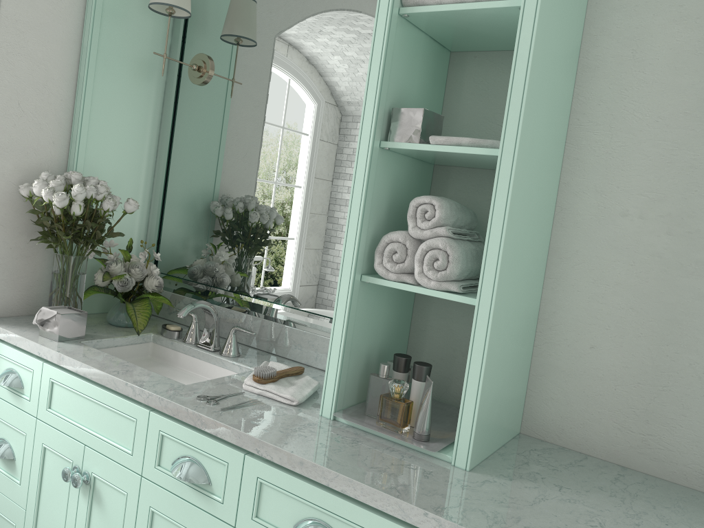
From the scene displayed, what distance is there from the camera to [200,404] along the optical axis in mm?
1846

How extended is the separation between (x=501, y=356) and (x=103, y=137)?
2.01 meters

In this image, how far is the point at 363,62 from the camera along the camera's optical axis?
2371 millimetres

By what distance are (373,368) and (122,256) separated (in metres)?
1.50

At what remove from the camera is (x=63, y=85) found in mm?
2610

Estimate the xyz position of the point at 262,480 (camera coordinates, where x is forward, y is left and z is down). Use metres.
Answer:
(1.65, 0.24, 0.65)

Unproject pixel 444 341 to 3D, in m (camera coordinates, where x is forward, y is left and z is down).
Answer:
(2.15, -0.33, 0.36)

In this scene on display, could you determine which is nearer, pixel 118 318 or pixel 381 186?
pixel 381 186

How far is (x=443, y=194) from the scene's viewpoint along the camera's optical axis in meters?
2.17

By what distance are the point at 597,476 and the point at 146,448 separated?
1.35m

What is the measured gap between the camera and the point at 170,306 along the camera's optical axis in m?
2.90

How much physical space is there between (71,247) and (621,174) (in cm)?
213

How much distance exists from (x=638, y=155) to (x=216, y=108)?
180 centimetres

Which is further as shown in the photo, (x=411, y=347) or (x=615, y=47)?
(x=411, y=347)

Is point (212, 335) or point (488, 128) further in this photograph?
point (212, 335)

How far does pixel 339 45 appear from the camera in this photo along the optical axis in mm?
2436

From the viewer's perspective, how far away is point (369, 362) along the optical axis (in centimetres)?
201

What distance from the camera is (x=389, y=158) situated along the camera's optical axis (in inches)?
75.8

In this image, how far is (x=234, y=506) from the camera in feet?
5.57

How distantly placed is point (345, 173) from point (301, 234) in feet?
1.05

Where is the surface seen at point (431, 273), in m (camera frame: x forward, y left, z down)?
(1.74, -0.23, 0.10)

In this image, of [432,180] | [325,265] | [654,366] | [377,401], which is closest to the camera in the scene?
[654,366]

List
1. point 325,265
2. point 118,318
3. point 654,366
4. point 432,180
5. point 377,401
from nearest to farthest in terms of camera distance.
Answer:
point 654,366, point 432,180, point 325,265, point 118,318, point 377,401
